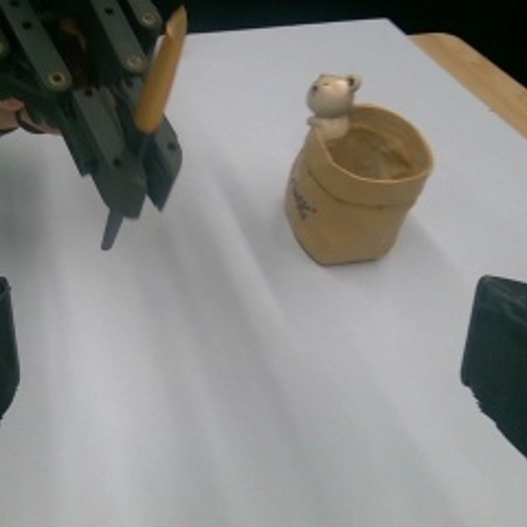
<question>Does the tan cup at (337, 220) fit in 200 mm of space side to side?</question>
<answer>Yes</answer>
